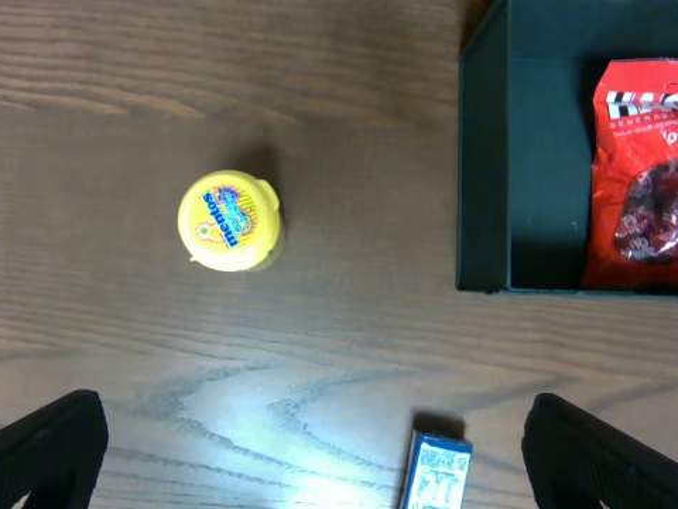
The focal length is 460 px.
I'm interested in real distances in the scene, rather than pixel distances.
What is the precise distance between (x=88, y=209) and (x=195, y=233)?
142 mm

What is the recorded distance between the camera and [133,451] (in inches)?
12.78

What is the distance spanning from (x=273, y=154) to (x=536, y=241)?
0.675 ft

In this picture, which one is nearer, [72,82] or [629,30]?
[629,30]

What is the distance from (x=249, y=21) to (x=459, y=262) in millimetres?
244

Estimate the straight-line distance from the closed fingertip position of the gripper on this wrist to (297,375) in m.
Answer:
0.25

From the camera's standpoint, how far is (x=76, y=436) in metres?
0.08

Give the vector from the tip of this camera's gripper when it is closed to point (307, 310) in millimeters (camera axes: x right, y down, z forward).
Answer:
(-17, 7, 244)

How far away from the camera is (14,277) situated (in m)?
0.33

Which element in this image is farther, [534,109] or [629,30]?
[534,109]

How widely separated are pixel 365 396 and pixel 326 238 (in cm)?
12.0

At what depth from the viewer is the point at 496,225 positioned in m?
0.28

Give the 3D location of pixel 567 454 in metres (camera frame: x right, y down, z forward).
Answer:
(0.039, 0.034, 0.080)

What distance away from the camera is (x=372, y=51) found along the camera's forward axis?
1.162 ft

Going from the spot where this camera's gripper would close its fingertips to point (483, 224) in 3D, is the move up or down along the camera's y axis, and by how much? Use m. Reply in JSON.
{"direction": "up", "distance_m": 0.053}

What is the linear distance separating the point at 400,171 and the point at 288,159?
0.09 metres

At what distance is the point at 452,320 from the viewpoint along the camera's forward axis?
345 millimetres

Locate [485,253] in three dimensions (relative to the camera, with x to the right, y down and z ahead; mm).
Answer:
(93, 0, 300)

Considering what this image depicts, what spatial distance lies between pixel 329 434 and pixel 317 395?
0.03 meters

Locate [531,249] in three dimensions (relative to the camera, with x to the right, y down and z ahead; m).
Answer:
(0.142, -0.004, 0.347)

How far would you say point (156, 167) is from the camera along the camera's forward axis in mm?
338

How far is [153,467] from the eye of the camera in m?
0.33

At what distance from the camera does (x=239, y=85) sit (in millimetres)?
346

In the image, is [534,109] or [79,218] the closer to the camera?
[79,218]

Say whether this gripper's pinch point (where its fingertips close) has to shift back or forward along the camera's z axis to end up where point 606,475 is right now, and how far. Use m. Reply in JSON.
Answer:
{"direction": "back", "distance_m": 0.025}
